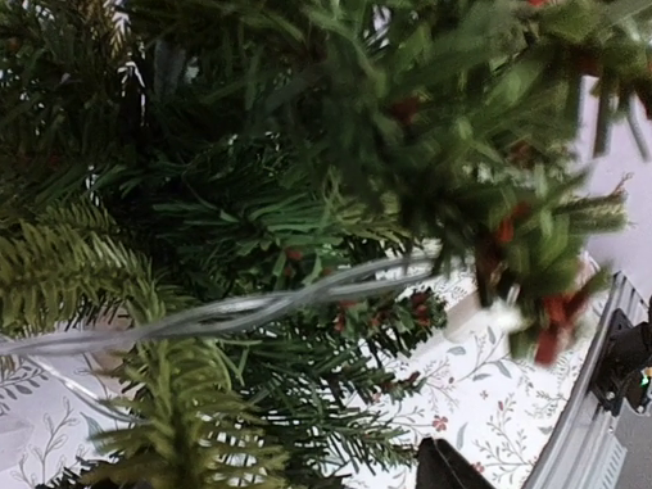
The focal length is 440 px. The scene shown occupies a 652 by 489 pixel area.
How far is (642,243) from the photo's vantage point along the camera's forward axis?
2.125ft

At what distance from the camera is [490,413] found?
405mm

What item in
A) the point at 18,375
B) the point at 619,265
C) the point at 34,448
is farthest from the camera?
the point at 619,265

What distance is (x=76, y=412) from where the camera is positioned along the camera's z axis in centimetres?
25.9

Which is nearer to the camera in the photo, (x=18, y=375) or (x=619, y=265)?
(x=18, y=375)

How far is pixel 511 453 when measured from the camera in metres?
0.388

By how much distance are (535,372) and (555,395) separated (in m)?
0.042

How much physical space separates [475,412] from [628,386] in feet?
1.069

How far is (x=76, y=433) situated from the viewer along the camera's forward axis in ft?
0.825

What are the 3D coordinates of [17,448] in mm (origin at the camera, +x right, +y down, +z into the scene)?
(-209, 143, 225)

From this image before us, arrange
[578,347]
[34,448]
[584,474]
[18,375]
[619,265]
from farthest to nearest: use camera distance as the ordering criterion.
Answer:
[619,265]
[578,347]
[584,474]
[18,375]
[34,448]

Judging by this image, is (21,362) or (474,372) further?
(474,372)

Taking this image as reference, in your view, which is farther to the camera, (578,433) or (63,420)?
(578,433)

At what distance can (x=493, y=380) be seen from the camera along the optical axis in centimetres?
43.1

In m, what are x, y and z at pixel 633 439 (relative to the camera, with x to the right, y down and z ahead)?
(0.440, 0.273, 0.474)

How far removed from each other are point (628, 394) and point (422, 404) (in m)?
0.391

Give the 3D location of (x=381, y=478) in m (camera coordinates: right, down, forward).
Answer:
(0.049, 0.193, 0.326)

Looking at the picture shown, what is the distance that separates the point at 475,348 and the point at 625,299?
427 mm

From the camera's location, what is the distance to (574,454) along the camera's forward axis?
0.420m

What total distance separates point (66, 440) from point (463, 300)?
1.350 feet

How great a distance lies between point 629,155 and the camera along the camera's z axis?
604mm

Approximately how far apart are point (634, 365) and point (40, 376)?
68.4 cm

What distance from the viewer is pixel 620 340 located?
52.2 centimetres
